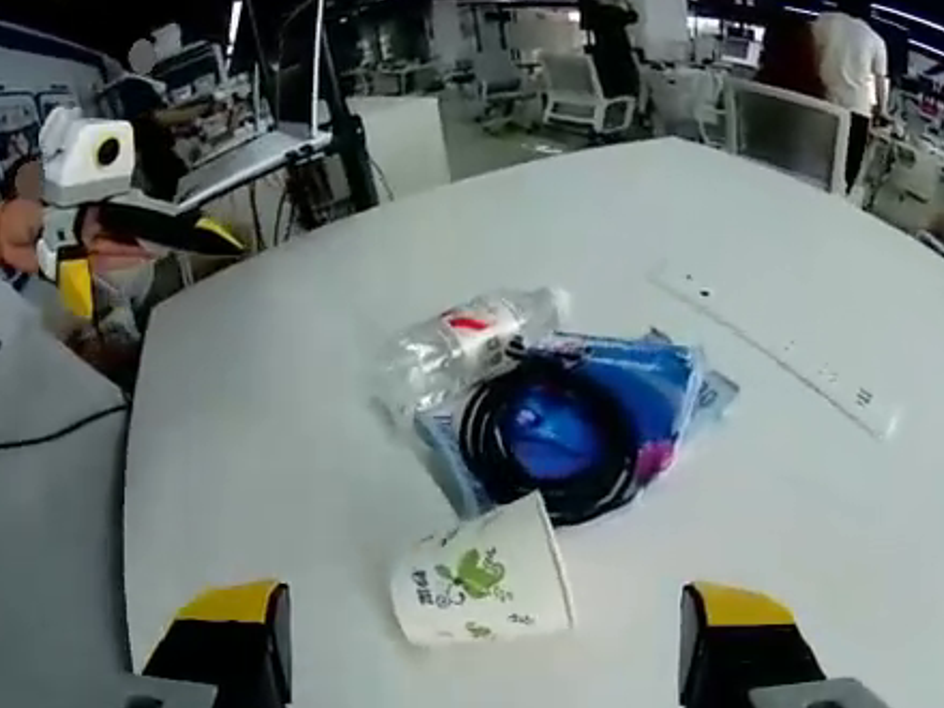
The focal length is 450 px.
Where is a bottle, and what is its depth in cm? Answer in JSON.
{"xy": [447, 352], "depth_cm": 32.8}
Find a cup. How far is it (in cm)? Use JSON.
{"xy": [485, 582], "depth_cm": 18.8}
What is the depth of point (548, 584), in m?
0.184
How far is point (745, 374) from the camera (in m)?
0.332
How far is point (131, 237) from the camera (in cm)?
28.3
